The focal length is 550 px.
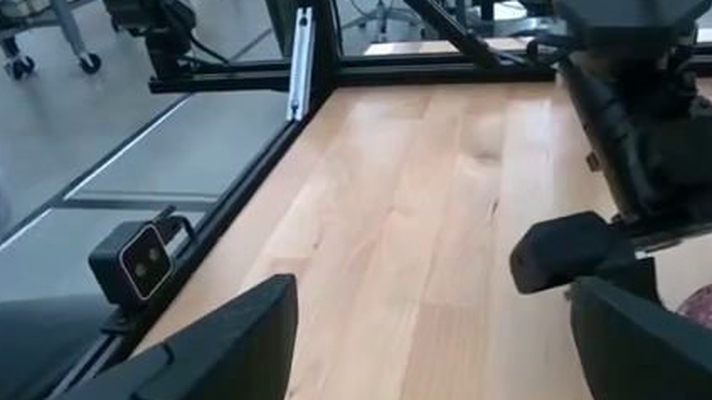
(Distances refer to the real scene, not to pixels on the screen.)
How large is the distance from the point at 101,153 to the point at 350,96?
2421 mm

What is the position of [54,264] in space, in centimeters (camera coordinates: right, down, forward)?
(-106.3, 23.0, 198.7)

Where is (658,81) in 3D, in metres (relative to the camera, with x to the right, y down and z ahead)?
(0.151, -0.059, 0.263)

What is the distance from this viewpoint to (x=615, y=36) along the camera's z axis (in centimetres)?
23.5

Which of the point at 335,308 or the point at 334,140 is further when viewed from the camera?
the point at 334,140

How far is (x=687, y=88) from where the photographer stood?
0.264 meters

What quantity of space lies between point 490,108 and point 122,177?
2.254 m

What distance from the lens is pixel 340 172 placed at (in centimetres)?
54.8

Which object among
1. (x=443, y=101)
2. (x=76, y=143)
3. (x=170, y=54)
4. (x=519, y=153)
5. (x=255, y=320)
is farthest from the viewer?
(x=76, y=143)

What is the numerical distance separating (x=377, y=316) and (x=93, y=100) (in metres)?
3.664

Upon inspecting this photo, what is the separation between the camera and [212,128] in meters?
2.876

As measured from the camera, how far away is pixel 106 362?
0.365m

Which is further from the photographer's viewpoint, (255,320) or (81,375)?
(81,375)

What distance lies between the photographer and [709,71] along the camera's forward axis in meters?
0.617

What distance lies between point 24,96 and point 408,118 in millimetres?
3966

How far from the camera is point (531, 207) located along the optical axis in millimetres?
446

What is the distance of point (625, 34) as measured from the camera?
0.766 feet

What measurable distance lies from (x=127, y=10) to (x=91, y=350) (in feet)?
1.711

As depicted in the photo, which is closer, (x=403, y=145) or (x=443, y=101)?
(x=403, y=145)

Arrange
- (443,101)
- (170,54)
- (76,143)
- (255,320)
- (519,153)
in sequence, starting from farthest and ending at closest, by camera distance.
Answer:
(76,143), (170,54), (443,101), (519,153), (255,320)

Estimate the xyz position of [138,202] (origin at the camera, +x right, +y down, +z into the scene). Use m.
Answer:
(-0.887, 0.011, 2.295)

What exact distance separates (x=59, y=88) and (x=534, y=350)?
4215 millimetres

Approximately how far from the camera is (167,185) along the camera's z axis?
2395mm
